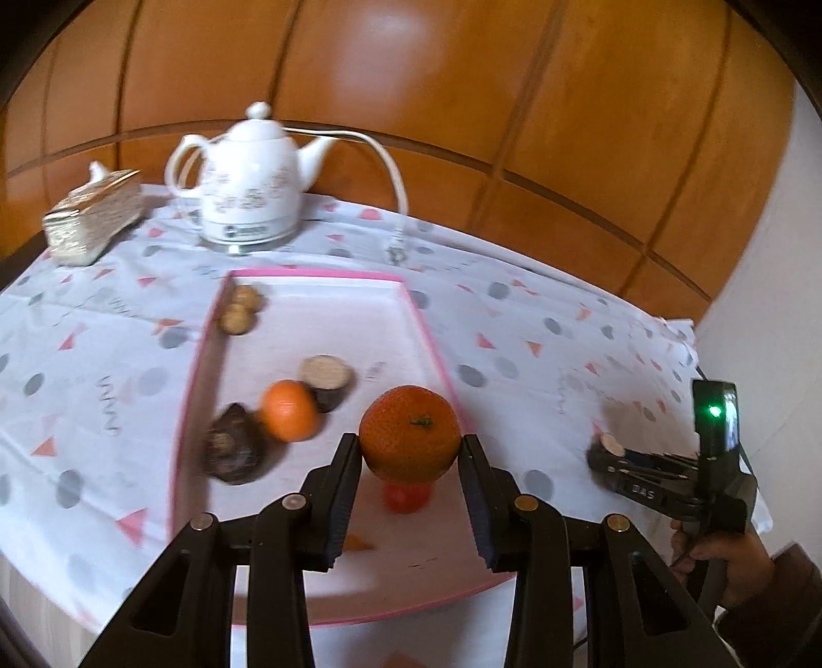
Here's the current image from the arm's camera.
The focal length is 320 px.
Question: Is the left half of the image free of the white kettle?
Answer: No.

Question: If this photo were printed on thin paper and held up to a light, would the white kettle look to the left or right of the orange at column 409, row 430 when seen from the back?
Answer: Right.

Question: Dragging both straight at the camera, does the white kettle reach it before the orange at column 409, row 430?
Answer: No.

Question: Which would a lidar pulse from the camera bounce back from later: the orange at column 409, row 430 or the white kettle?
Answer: The white kettle.

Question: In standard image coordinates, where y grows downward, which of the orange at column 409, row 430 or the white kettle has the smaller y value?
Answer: The white kettle.

